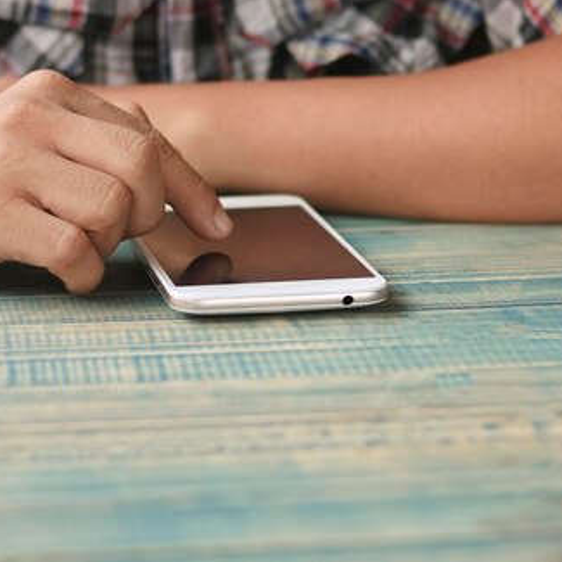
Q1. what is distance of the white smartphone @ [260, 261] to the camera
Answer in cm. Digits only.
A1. 66.9

